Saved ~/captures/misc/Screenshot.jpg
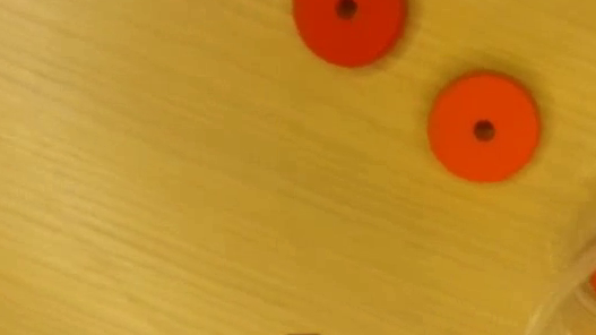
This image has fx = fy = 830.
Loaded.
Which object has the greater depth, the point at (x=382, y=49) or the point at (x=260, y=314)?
point at (x=260, y=314)
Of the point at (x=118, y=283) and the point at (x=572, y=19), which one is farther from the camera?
point at (x=118, y=283)
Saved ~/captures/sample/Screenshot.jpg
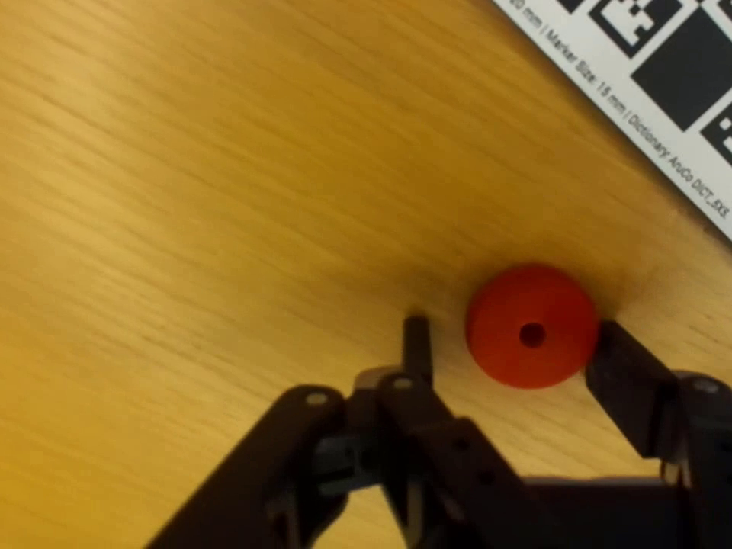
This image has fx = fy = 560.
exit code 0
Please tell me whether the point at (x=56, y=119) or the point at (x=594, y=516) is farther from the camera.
point at (x=56, y=119)
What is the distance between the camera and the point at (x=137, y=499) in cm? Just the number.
19.7
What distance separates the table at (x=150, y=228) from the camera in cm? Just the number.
16.1
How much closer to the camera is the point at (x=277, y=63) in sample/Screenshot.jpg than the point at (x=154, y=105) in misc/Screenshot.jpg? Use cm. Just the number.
16.5
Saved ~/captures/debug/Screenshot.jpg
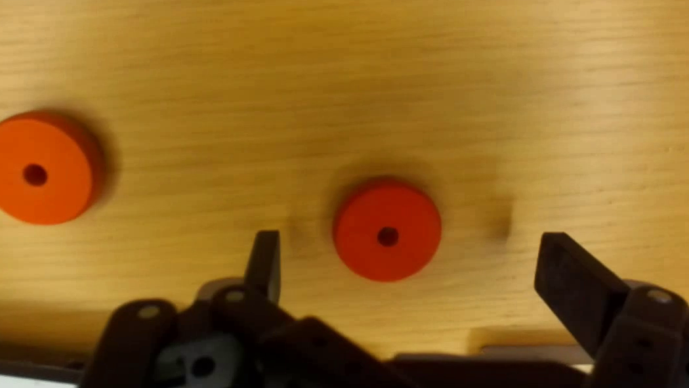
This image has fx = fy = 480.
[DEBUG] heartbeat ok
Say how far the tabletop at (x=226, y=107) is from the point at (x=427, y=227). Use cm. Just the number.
7.8
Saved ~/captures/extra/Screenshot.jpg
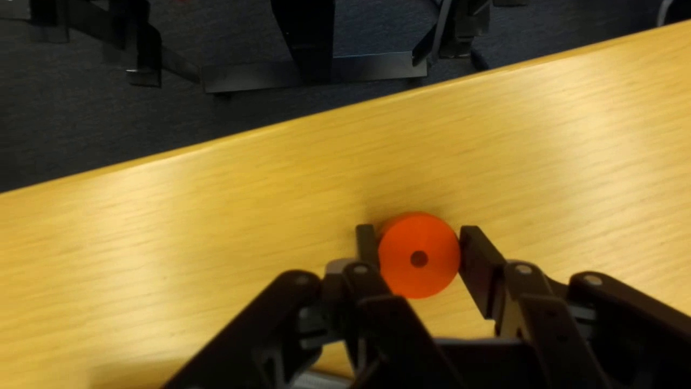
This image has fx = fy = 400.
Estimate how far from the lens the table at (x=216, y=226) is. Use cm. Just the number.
17.8
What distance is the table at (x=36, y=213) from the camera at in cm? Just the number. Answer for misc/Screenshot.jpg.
33.0
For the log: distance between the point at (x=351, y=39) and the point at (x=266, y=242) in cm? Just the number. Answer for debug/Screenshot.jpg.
6.9
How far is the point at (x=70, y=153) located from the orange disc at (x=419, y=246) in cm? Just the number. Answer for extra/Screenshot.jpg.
132.5
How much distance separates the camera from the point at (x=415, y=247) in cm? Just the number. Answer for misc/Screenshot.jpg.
29.9
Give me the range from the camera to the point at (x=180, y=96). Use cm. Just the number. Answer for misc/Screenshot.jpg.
30.4
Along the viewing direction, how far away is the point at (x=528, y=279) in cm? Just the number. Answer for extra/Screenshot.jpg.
12.1
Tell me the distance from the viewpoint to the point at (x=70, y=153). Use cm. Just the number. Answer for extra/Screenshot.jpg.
117.0
